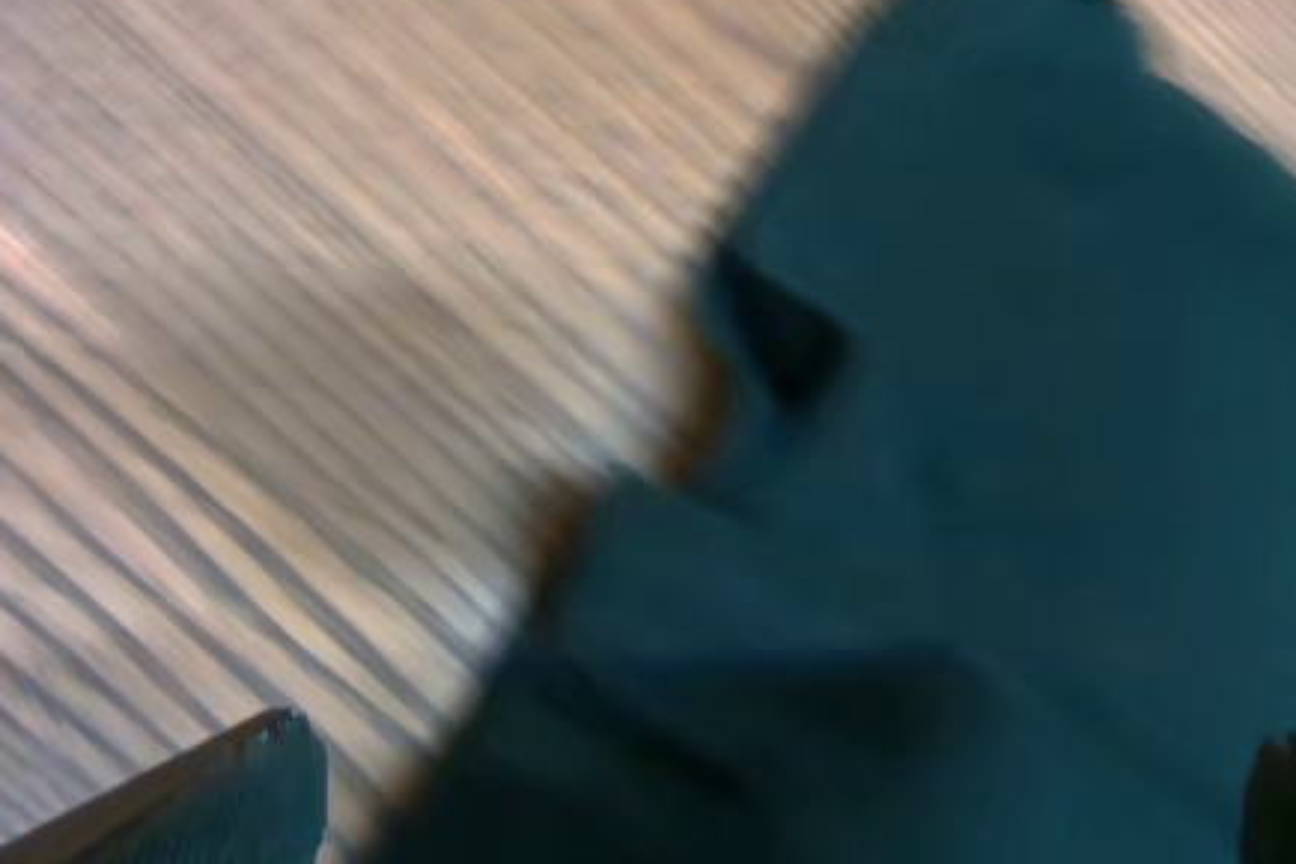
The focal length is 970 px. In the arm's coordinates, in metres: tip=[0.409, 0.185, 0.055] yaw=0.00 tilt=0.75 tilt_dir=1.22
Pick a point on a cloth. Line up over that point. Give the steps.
Cloth: at (1133, 507)
Where the gripper would land: (660, 726)
Offset right in the picture ≈ 0.091 m
Offset up in the picture ≈ 0.041 m
Picture right, in the arm's axes = (cos(yaw), sin(yaw)) = (cos(0.00), sin(0.00)) = (1.000, 0.000)
Picture up, in the arm's axes = (-sin(yaw), cos(yaw)) = (0.000, 1.000)
Move = offset right × picture right + offset up × picture up = 0.091 × (1.000, 0.000) + 0.041 × (0.000, 1.000) = (0.091, 0.041) m
Goal = tip + move = (0.409, 0.185) + (0.091, 0.041) = (0.500, 0.226) m
Length of the move = √(0.091² + 0.041²) = 0.100 m
Lined up to begin with (within 0.02 m)? 0.100 ≥ 0.02, so no
